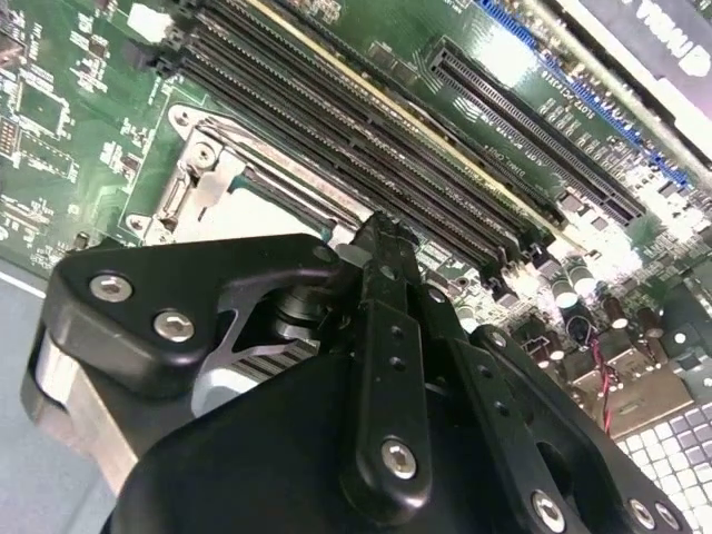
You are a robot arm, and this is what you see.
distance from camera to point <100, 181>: 7 inches
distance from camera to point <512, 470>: 3 inches
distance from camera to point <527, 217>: 6 inches
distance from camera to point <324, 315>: 4 inches
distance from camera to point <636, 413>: 7 inches
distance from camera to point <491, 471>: 3 inches
